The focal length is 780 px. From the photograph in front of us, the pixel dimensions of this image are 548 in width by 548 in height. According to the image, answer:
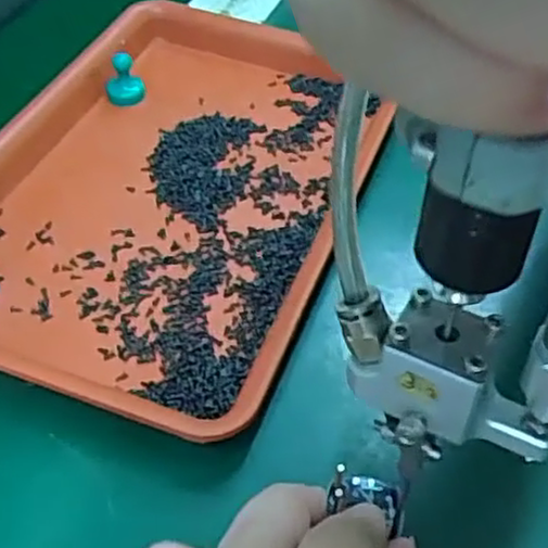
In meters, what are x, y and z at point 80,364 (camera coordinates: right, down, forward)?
(-0.069, 0.032, 0.283)

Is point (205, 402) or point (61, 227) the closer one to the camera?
point (205, 402)

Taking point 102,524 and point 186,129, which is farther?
point 186,129

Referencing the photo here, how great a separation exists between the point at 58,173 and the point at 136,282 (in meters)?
0.077

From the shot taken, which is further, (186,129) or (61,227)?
(186,129)

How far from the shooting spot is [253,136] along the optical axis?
14.76 inches

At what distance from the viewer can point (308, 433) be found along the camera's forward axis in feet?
0.896

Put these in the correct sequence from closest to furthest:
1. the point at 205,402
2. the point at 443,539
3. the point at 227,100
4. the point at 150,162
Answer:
the point at 443,539 → the point at 205,402 → the point at 150,162 → the point at 227,100

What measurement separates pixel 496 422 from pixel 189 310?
150 millimetres

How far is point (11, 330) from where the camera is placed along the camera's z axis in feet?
0.965

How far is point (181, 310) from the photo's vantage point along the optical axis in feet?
0.995

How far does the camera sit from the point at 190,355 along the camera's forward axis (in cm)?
28.8

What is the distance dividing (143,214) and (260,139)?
0.240ft

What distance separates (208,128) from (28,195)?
0.090m

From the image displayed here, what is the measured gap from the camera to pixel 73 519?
0.251 metres

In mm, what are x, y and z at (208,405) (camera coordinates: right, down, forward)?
(-22, 45, 270)

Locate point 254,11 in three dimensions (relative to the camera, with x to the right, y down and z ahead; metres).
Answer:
(-0.012, -0.159, 0.465)

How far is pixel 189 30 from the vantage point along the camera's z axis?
424 mm

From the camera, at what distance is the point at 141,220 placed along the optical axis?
13.19 inches

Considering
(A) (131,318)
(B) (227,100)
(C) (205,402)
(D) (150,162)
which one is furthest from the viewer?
(B) (227,100)

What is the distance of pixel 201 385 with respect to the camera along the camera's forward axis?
10.90 inches

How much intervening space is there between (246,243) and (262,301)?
32 millimetres

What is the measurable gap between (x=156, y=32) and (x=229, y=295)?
0.186m
